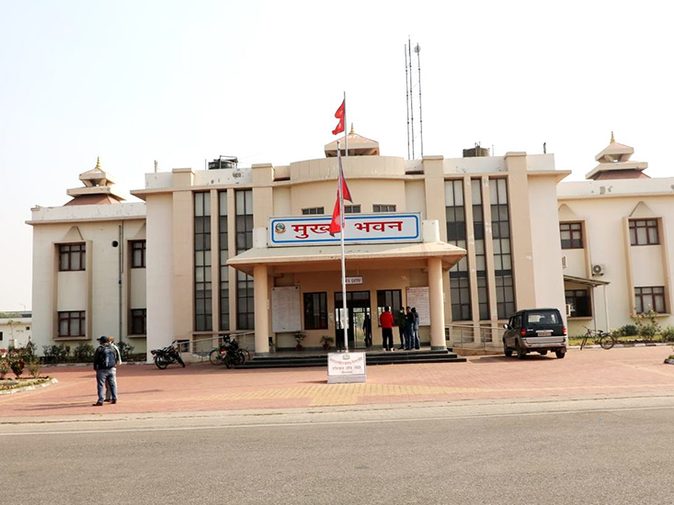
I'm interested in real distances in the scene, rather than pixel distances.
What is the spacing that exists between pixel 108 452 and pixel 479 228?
78.4 ft

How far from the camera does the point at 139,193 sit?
31.6 meters

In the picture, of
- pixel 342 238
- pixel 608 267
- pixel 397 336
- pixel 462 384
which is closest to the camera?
pixel 462 384

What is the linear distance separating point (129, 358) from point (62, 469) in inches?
1018

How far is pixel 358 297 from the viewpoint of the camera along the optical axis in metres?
29.0

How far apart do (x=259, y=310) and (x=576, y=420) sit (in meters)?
15.6

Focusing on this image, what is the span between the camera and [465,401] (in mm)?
12940

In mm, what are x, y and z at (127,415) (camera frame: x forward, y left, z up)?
(12896, 4132, -3219)

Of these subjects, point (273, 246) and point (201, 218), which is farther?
point (201, 218)

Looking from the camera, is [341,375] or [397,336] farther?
[397,336]

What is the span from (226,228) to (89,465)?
77.8 feet

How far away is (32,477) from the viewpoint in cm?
716

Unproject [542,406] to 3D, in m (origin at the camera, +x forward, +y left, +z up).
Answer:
(11.89, -3.81, -2.85)

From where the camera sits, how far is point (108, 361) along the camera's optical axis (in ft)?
48.6

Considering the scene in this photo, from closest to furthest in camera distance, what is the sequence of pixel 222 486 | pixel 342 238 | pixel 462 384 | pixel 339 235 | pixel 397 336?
pixel 222 486 < pixel 462 384 < pixel 342 238 < pixel 339 235 < pixel 397 336

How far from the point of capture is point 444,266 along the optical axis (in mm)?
27114

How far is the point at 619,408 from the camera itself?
11178mm

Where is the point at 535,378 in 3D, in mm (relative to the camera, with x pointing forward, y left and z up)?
(16844, -5199, -3309)

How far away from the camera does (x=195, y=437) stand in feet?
31.7

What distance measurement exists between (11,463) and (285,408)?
18.6 ft

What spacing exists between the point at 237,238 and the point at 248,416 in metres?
19.4

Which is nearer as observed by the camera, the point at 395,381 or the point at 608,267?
the point at 395,381

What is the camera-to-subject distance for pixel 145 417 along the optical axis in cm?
1254
